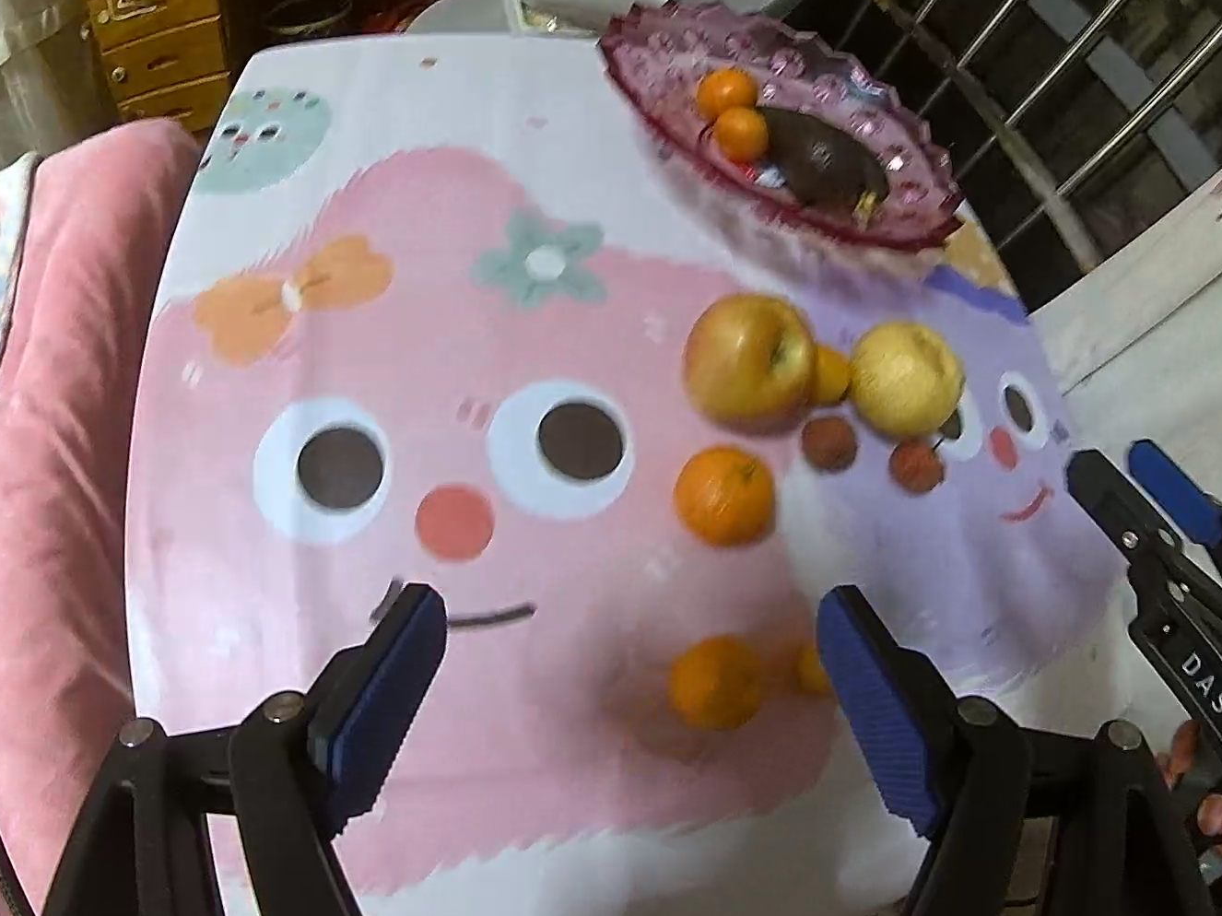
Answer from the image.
breadth of the apple at (753, 350) = 6.3 centimeters
the orange at (722, 491) width across = 4.4 centimeters
depth of the orange at (722, 491) = 23.2 centimeters
